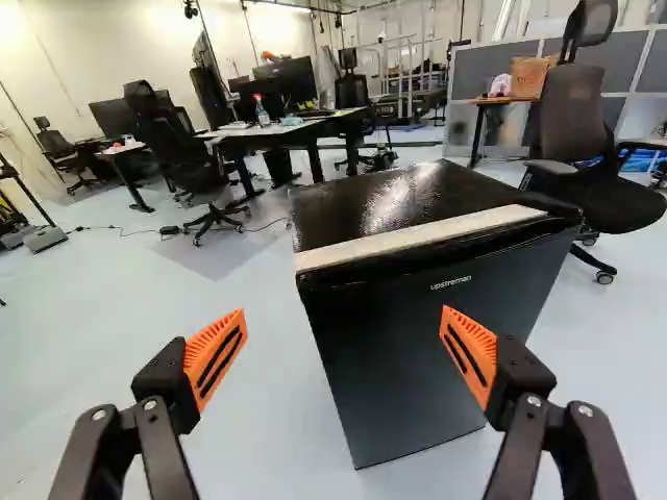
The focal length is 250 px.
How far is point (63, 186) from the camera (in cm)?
492.5
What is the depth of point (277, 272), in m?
1.776
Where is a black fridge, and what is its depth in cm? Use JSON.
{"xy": [365, 203], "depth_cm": 53.2}
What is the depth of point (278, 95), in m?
2.170
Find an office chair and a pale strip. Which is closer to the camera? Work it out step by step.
Office chair: at (589, 182), depth ~ 124.1 cm
Pale strip: at (417, 238), depth ~ 40.2 cm
Comparison: 40.2 < 124.1
Closer: pale strip
